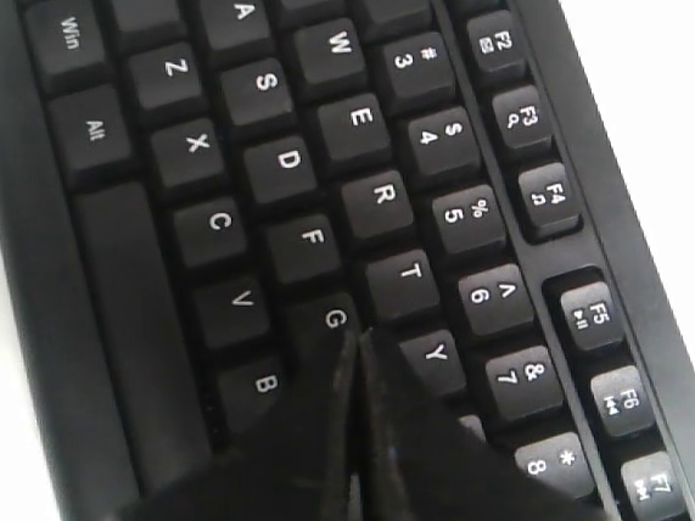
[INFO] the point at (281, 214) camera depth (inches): 5
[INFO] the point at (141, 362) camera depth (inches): 5
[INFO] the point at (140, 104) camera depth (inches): 5
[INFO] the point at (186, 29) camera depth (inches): 6
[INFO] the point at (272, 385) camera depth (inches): 5
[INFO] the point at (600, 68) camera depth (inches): 6
